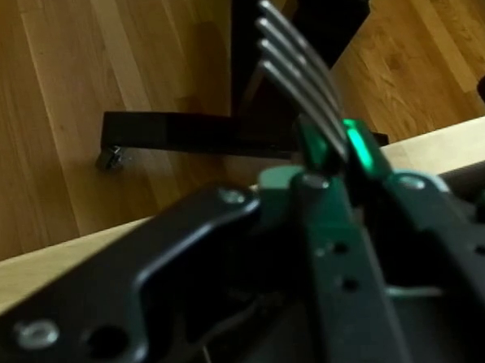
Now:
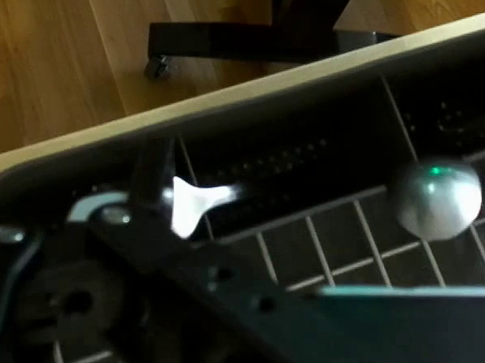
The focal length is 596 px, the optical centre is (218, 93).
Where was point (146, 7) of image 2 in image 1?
[99, 95]
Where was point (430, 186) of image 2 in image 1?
out of view
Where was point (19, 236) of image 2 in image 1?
on the gripper
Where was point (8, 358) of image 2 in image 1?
on the gripper
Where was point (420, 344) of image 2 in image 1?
on the gripper
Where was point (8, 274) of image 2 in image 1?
on the gripper
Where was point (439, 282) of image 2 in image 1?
out of view
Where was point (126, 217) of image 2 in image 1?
on the gripper
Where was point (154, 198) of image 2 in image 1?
on the gripper
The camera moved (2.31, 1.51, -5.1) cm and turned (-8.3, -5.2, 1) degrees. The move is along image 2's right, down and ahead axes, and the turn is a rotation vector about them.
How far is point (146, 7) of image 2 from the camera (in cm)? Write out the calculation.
Same point in image 1: (99, 95)
Lens distortion: small
Without the rotation = (99, 95) rotated by (8.3, 5.2, -1) degrees = (153, 10)
Shift in x = 153 − 146 = 7 px, too small to triangulate
Depth ≈ 142.0 cm
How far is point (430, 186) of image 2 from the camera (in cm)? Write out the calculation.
Same point in image 1: out of view, so can't triangulate
Depth ≈ 23.3 cm
